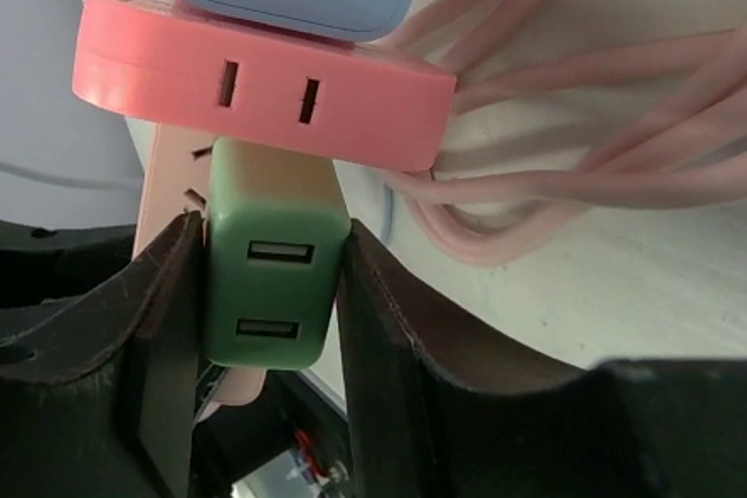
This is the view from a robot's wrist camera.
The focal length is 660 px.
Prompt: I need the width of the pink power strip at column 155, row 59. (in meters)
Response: ~0.017 m

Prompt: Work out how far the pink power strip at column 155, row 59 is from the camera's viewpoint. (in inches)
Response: ~3.9 in

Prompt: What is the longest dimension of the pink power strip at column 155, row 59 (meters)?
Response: ~0.059 m

